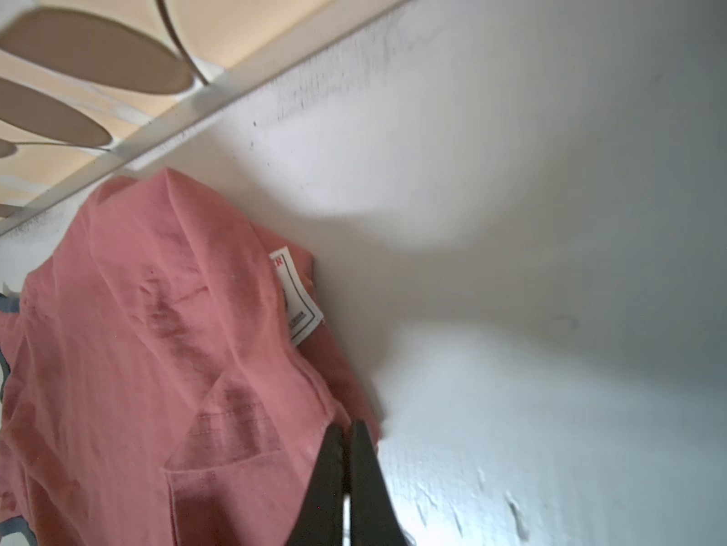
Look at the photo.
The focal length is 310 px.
> What's the camera depth reading for the white label @ <300, 303>? Report lengths in centimeters.
Approximately 13.5 centimetres.
> Depth-wise, which is further back, pixel <468, 98> or pixel <656, 250>?
Pixel <468, 98>.
> What's the distance to pixel <237, 292> from the camera position? Report lengths in centimeters.
Approximately 13.3 centimetres.
> please estimate depth for pixel <617, 189>
Report lengths in centimeters.
Approximately 9.8 centimetres.
> How far away from the viewer does pixel <567, 141> sit? Report lengths in centimeters.
Approximately 10.3 centimetres.
